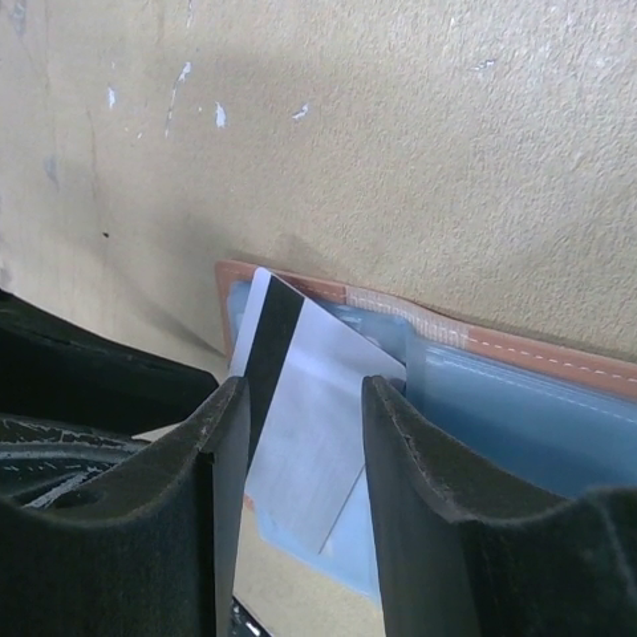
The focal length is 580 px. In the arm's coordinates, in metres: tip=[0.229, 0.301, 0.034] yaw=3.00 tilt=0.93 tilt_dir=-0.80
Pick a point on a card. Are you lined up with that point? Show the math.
Card: pixel (315, 425)
Spot straight below the gripper: (348, 367)
Error right in the image ≈ -0.011 m
Error up in the image ≈ -0.022 m
Image right, in the arm's axes = (cos(yaw), sin(yaw)) = (cos(3.00), sin(3.00)) = (-0.990, 0.141)
Image up, in the arm's axes = (-sin(yaw), cos(yaw)) = (-0.141, -0.990)
Move = error right × image right + error up × image up = -0.011 × (-0.990, 0.141) + (-0.022) × (-0.141, -0.990) = (0.014, 0.020) m
Goal = tip + move = (0.229, 0.301) + (0.014, 0.020) = (0.243, 0.321) m
Length of the move = √(0.014² + 0.020²) = 0.024 m
Lined up (within 0.02 m)? 0.024 ≥ 0.02, so no
